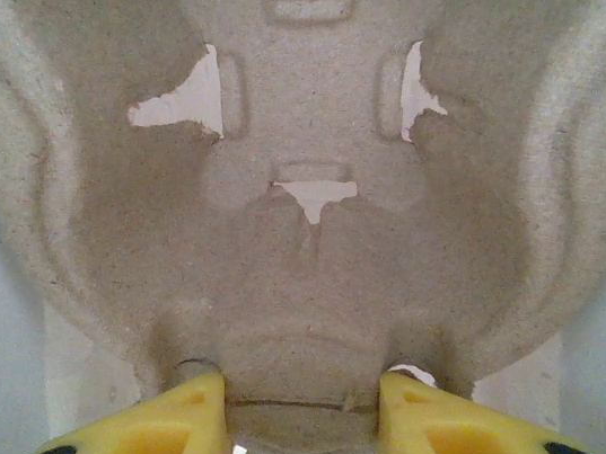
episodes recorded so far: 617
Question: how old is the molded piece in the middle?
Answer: Can't tell its age from a photo.

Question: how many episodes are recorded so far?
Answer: 617 episodes

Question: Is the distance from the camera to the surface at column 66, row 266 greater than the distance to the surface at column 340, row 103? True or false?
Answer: false

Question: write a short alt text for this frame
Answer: Wrist view of molded pulp with torn openings

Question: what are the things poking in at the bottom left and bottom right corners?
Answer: yellow gripper fingers

